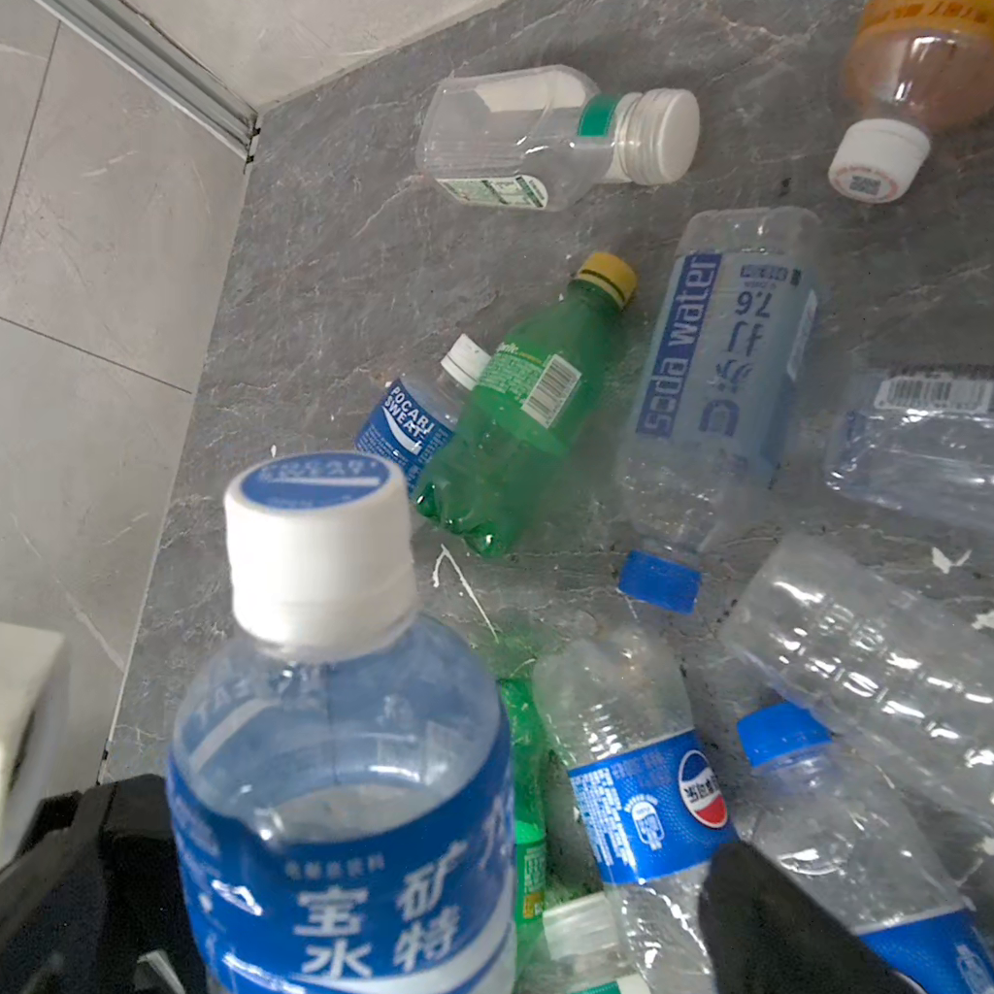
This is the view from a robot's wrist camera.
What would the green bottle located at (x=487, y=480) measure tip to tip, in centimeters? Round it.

approx. 16 centimetres

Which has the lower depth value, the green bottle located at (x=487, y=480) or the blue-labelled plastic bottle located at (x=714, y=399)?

the blue-labelled plastic bottle

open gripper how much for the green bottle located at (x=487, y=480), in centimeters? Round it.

approx. 6 centimetres

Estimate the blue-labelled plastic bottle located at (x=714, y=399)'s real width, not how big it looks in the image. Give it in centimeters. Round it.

approx. 6 centimetres

